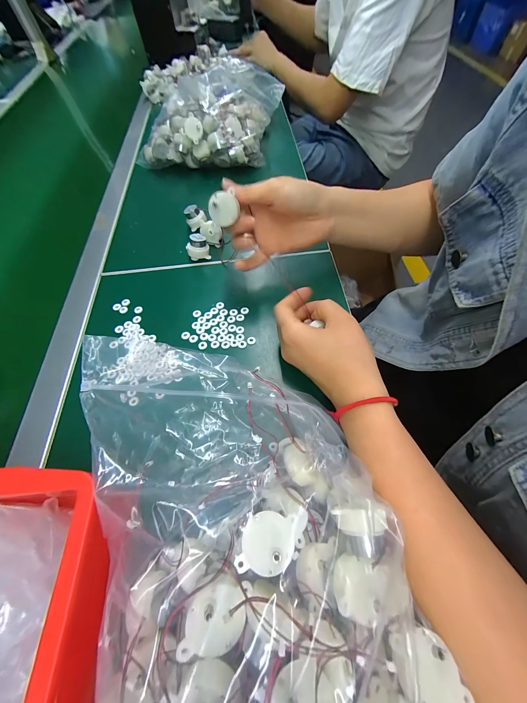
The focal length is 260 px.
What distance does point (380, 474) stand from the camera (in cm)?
19.1

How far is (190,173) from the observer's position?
51.3cm

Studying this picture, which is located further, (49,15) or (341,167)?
(49,15)

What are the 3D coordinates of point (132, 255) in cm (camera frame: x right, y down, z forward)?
(-20.8, -15.1, 40.7)

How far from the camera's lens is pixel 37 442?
282 millimetres

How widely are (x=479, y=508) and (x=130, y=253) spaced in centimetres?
53.2

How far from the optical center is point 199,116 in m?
0.445

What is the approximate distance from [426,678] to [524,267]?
253 mm

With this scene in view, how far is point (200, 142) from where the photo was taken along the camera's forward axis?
465 mm

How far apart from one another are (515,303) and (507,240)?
0.184ft

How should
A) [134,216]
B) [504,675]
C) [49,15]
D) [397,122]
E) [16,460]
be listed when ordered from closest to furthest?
[504,675] → [16,460] → [134,216] → [397,122] → [49,15]

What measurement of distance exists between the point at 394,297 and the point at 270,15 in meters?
0.982

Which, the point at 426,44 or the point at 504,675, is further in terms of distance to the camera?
the point at 426,44

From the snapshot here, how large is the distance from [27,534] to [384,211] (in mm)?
457

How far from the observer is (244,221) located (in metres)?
0.287

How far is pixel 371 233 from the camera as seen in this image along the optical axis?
0.320m

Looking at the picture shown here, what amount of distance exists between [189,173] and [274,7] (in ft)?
2.227

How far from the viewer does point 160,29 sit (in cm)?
73.6

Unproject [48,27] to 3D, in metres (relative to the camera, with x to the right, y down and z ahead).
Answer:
(-0.835, -1.257, 0.999)

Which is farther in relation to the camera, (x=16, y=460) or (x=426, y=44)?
(x=426, y=44)

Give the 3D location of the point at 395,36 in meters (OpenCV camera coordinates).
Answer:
(0.278, -0.663, 0.542)

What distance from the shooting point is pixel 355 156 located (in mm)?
759

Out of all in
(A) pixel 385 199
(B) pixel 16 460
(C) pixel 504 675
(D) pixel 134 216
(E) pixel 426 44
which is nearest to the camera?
(C) pixel 504 675
